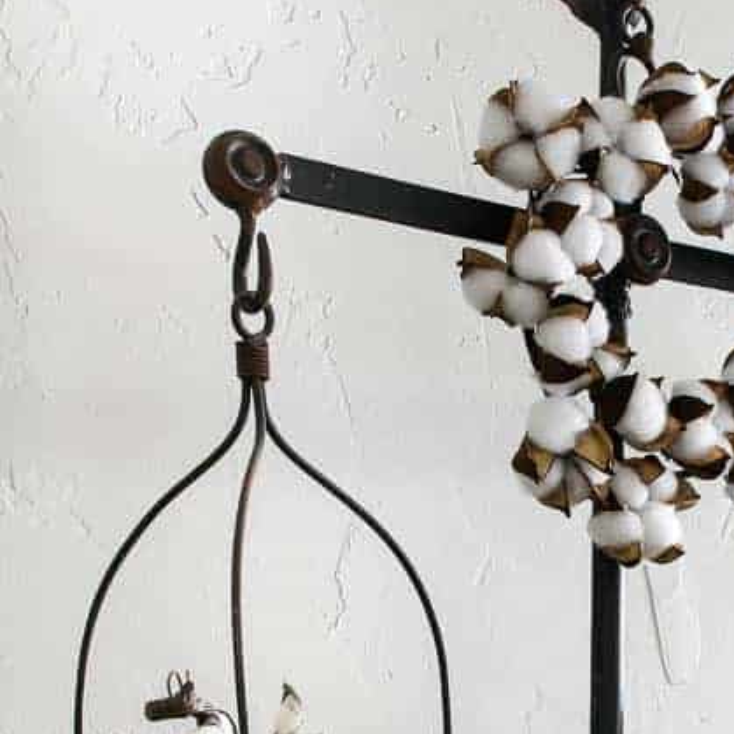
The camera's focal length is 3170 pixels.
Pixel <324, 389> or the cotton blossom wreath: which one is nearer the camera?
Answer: the cotton blossom wreath
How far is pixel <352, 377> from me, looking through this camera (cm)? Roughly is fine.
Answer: approx. 197 cm
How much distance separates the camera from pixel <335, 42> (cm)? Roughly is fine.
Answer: approx. 196 cm
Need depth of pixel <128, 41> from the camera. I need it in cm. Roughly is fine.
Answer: approx. 186 cm
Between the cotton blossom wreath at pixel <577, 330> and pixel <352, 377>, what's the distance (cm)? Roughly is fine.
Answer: approx. 43 cm
